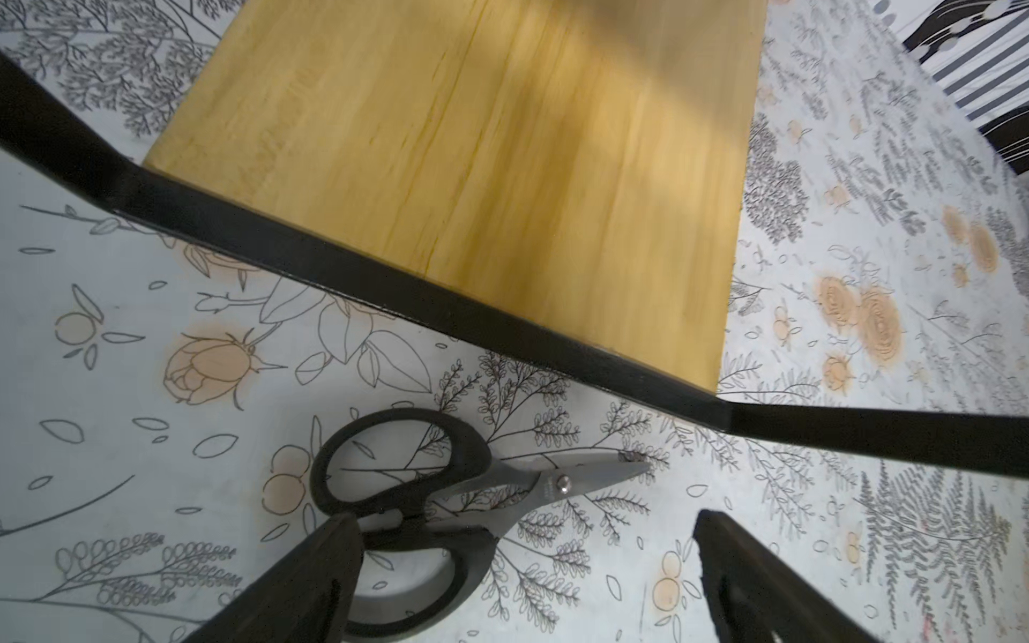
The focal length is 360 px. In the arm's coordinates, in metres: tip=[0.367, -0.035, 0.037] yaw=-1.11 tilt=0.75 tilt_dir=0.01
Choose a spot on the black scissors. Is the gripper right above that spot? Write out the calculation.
Black scissors: pixel (394, 617)
Spot straight below the gripper: (489, 502)
Offset right in the image ≈ -0.028 m
Offset up in the image ≈ -0.027 m
Image right, in the arm's axes = (cos(yaw), sin(yaw)) = (cos(-1.11), sin(-1.11)) = (0.445, -0.896)
Image up, in the arm's axes = (-sin(yaw), cos(yaw)) = (0.896, 0.445)
Move = offset right × image right + offset up × image up = -0.028 × (0.445, -0.896) + (-0.027) × (0.896, 0.445) = (-0.037, 0.013) m
Goal = tip + move = (0.367, -0.035) + (-0.037, 0.013) = (0.330, -0.022) m
Distance to move = √((-0.037)² + 0.013²) = 0.039 m
Lined up (within 0.02 m)? 0.039 ≥ 0.02, so no
